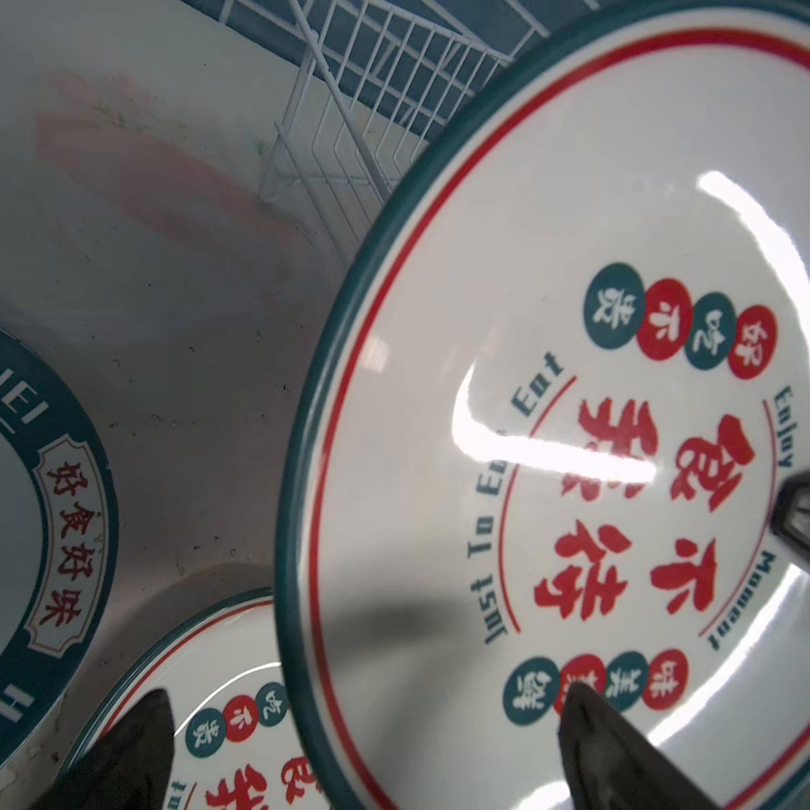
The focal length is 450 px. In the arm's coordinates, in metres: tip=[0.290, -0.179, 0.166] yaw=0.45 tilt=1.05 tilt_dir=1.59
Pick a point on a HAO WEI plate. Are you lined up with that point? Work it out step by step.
HAO WEI plate: pixel (659, 299)
Where the gripper would land if lowered vertically: (360, 706)
Error right in the image ≈ 0.045 m
Error up in the image ≈ 0.080 m
Image right, in the arm's axes = (cos(yaw), sin(yaw)) = (cos(0.45), sin(0.45)) = (0.900, 0.435)
Image up, in the arm's axes = (-sin(yaw), cos(yaw)) = (-0.435, 0.900)
Move = error right × image right + error up × image up = 0.045 × (0.900, 0.435) + 0.080 × (-0.435, 0.900) = (0.006, 0.092) m
Goal = tip + move = (0.290, -0.179) + (0.006, 0.092) = (0.296, -0.087) m
Distance to move = √(0.006² + 0.092²) = 0.092 m
Lined up (within 0.02 m)? 0.092 ≥ 0.02, so no
